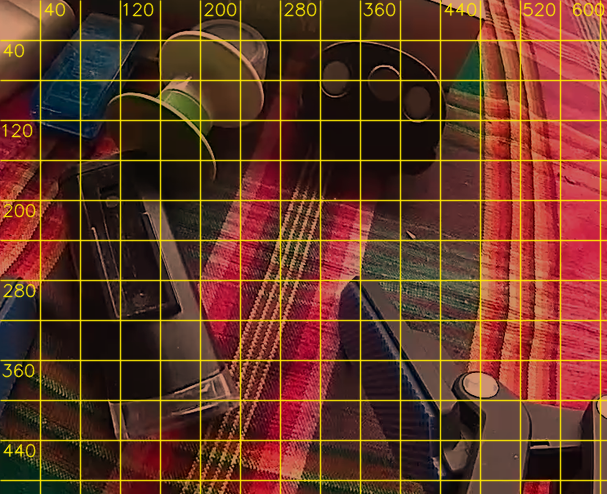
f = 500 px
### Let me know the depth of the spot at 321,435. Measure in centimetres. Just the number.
11.5

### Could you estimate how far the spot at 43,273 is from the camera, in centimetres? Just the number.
11.7

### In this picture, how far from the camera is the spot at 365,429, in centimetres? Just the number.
11.8

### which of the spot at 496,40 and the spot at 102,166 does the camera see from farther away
spot at 496,40

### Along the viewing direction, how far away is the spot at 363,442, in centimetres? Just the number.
11.6

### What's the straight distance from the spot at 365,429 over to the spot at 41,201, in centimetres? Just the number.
10.6

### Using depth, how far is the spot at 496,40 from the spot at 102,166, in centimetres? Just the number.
17.8

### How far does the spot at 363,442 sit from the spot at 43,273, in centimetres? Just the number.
9.1

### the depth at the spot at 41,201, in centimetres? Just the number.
12.6

